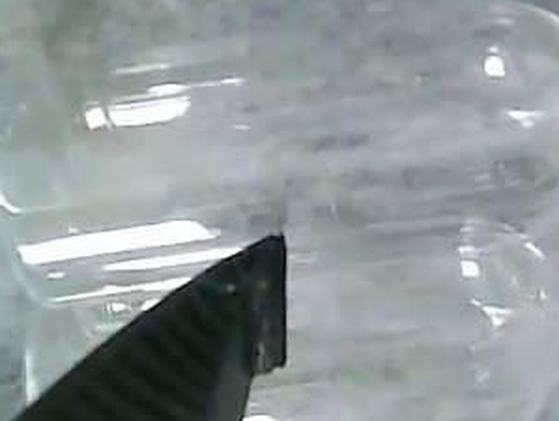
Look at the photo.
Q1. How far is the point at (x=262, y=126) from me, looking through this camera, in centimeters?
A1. It's about 16.2 centimeters away.

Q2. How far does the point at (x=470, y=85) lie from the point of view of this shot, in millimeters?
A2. Depth: 158 millimeters.

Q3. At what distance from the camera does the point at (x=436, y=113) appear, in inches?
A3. Looks like 6.4 inches.

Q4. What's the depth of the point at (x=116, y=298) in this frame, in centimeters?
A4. Roughly 18.7 centimeters.

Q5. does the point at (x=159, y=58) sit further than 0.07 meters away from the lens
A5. Yes

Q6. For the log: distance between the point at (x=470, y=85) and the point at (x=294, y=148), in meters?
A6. About 0.036 meters apart.

